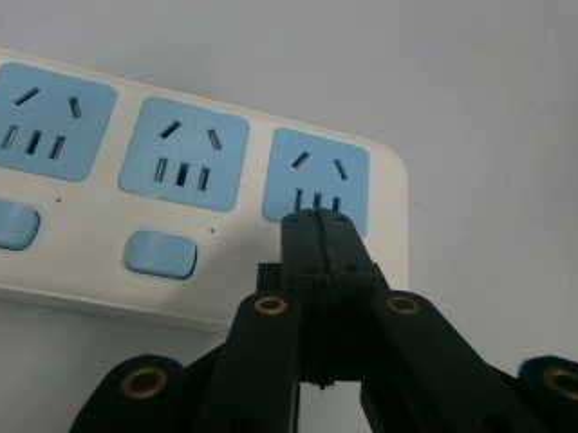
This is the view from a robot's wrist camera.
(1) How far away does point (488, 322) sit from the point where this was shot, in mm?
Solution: 159 millimetres.
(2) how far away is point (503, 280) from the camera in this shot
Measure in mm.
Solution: 169 millimetres.
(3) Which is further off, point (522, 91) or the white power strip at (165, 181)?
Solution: Point (522, 91).
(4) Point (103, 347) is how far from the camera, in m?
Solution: 0.120 metres.
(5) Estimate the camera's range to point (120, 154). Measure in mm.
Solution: 113 millimetres.
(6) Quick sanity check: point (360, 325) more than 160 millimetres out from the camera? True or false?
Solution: False.
